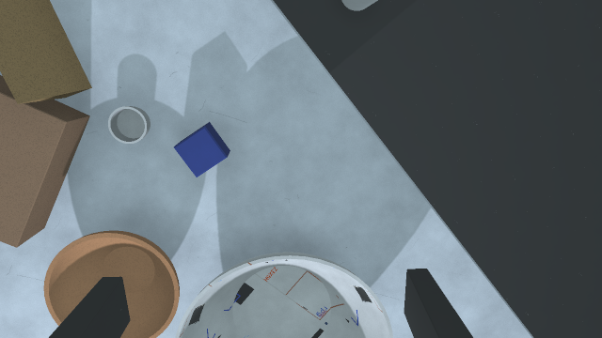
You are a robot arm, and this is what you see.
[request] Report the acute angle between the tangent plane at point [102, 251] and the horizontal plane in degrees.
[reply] 44 degrees
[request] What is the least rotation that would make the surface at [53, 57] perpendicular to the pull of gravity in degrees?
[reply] 71 degrees
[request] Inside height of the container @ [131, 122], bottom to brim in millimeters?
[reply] 15 millimetres
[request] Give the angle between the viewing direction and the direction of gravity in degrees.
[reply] 14 degrees
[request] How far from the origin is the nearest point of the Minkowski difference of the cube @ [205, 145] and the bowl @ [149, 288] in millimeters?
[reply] 75 millimetres
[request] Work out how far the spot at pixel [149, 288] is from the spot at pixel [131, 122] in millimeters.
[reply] 178 millimetres
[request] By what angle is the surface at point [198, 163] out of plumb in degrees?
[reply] 90 degrees
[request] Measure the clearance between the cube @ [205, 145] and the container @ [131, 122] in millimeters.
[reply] 30 millimetres
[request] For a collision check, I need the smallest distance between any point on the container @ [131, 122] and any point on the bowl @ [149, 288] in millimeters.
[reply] 82 millimetres
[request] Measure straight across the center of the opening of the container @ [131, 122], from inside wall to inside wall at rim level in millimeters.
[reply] 31 millimetres
